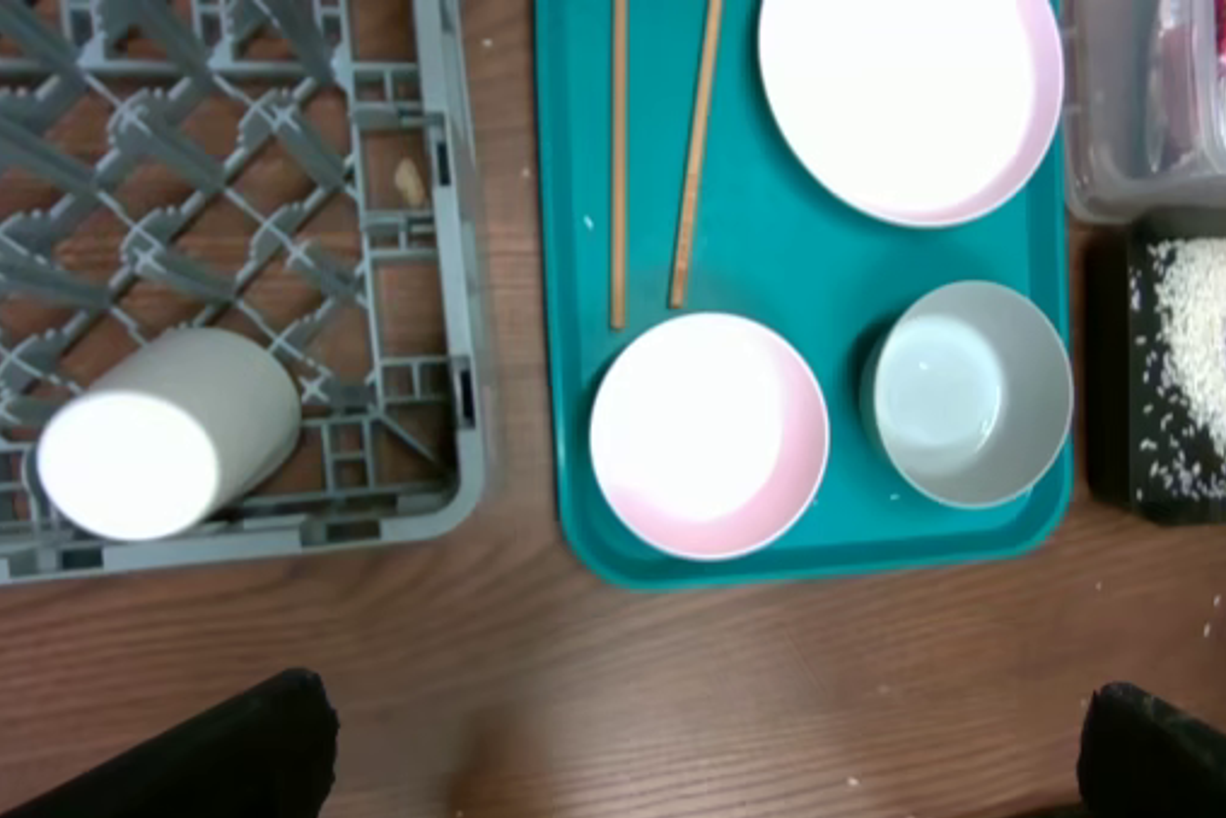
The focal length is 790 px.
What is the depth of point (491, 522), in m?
0.408
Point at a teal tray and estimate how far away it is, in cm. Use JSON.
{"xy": [807, 266], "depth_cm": 44.1}
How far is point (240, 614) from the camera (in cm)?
38.1
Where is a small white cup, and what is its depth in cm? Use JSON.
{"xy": [179, 433], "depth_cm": 27.2}
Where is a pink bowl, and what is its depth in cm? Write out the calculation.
Position in the image: (710, 425)
Opposite edges: (709, 314), (709, 558)
Apparent size = 558 - 314 = 244 px
True size ~ 11.9 cm
Depth = focal length * true size / apparent size = 790 * 11.9 / 244 = 38.5 cm
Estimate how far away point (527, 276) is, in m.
0.409
